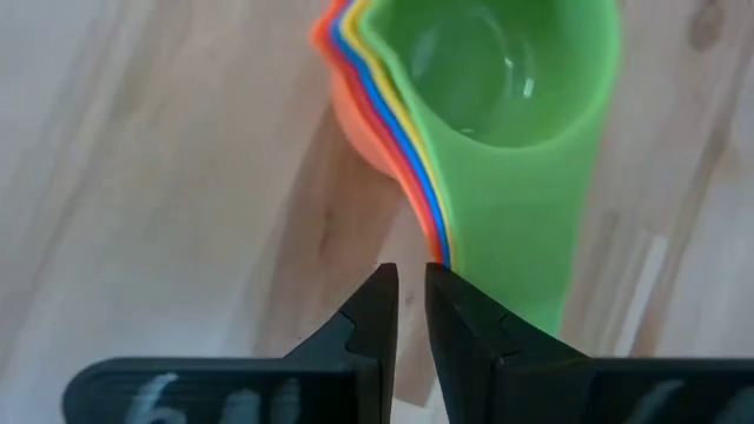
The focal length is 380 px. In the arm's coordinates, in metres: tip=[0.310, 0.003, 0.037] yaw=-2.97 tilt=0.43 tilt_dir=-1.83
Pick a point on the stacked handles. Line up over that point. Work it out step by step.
Stacked handles: at (438, 240)
Where the gripper would land: (382, 266)
Error right in the image ≈ 0.004 m
Error up in the image ≈ 0.011 m
Image right, in the arm's axes = (cos(yaw), sin(yaw)) = (cos(-2.97), sin(-2.97)) = (-0.985, -0.171)
Image up, in the arm's axes = (-sin(yaw), cos(yaw)) = (0.171, -0.985)
Move = error right × image right + error up × image up = 0.004 × (-0.985, -0.171) + 0.011 × (0.171, -0.985) = (-0.002, -0.012) m
Target = tip + move = (0.310, 0.003) + (-0.002, -0.012) = (0.308, -0.009) m
Length of the move = √((-0.002)² + (-0.012)²) = 0.012 m
Lined up already (within 0.02 m)? 0.012 < 0.02, so yes
